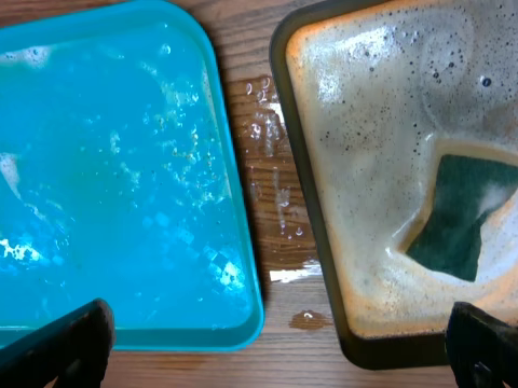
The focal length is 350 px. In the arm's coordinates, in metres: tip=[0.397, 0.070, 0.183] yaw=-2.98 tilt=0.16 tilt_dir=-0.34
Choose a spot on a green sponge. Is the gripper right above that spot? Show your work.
Green sponge: pixel (464, 217)
Going straight down, the gripper lands at: (313, 158)
Offset right in the image ≈ 0.105 m
Offset up in the image ≈ -0.030 m
Image right, in the arm's axes = (cos(yaw), sin(yaw)) = (cos(-2.98), sin(-2.98)) = (-0.987, -0.161)
Image up, in the arm's axes = (-sin(yaw), cos(yaw)) = (0.161, -0.987)
Move = offset right · image right + offset up · image up = 0.105 · (-0.987, -0.161) + (-0.030) · (0.161, -0.987) = (-0.108, 0.013) m
New position = tip + move = (0.397, 0.070) + (-0.108, 0.013) = (0.289, 0.083) m
Distance to move = √((-0.108)² + 0.013²) = 0.109 m
Lined up (within 0.02 m)? 0.109 ≥ 0.02, so no
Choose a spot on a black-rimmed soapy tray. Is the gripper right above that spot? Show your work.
Black-rimmed soapy tray: pixel (307, 183)
Going straight down, the gripper lands at: (313, 158)
Offset right in the image ≈ -0.004 m
Offset up in the image ≈ -0.019 m
Image right, in the arm's axes = (cos(yaw), sin(yaw)) = (cos(-2.98), sin(-2.98)) = (-0.987, -0.161)
Image up, in the arm's axes = (-sin(yaw), cos(yaw)) = (0.161, -0.987)
Move = offset right · image right + offset up · image up = -0.004 · (-0.987, -0.161) + (-0.019) · (0.161, -0.987) = (0.001, 0.019) m
New position = tip + move = (0.397, 0.070) + (0.001, 0.019) = (0.398, 0.089) m
Distance to move = √(0.001² + 0.019²) = 0.019 m
Lined up (within 0.02 m)? 0.019 < 0.02, so yes
